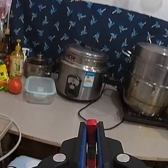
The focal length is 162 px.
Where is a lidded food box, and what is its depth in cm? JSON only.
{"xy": [40, 89], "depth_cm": 71.0}
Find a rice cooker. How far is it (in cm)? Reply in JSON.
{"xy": [82, 74], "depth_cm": 75.5}
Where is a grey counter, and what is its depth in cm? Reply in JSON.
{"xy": [65, 121], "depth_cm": 65.0}
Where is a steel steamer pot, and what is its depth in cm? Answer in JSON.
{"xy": [155, 78], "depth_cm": 67.6}
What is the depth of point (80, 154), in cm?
8.5
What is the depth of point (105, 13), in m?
0.92
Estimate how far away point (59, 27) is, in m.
0.97
